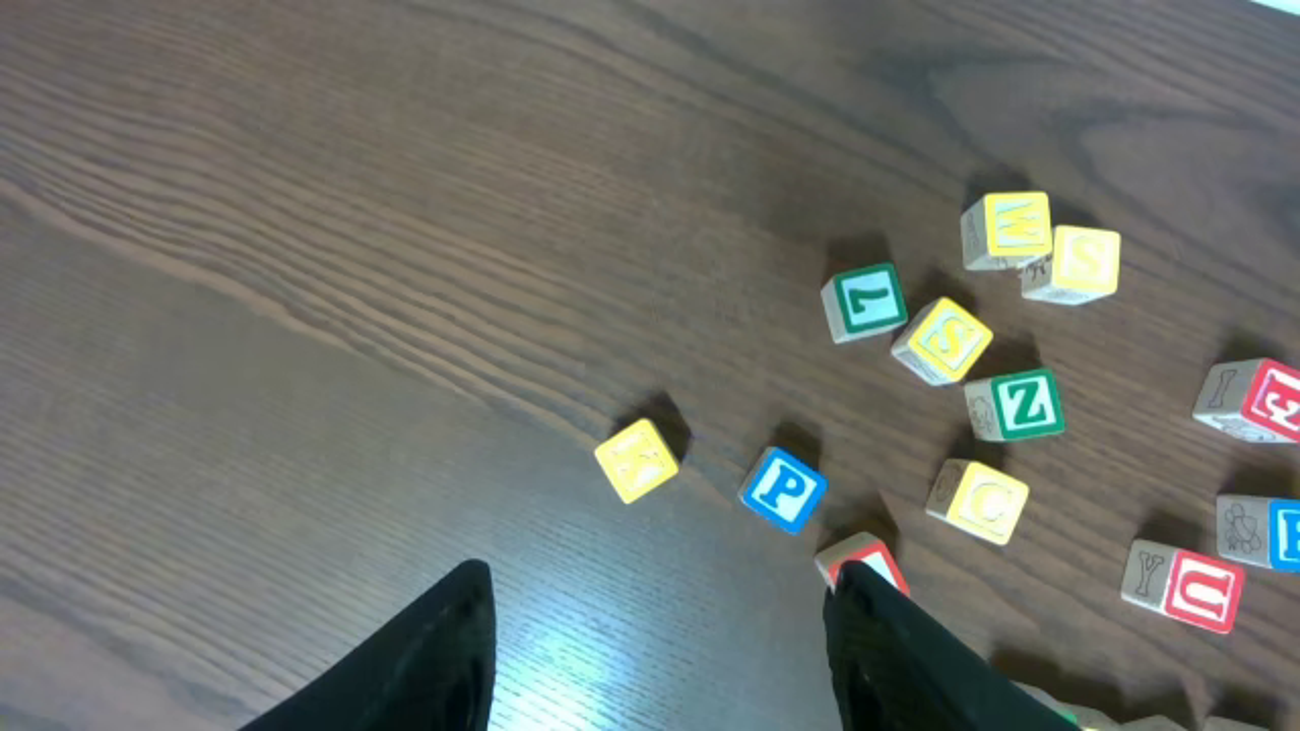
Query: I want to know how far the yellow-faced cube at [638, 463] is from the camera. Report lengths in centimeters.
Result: I'd say 31.1 cm.
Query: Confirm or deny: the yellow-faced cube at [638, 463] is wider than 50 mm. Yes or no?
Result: No
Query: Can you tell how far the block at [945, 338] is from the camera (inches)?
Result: The block at [945, 338] sits about 12.2 in away.
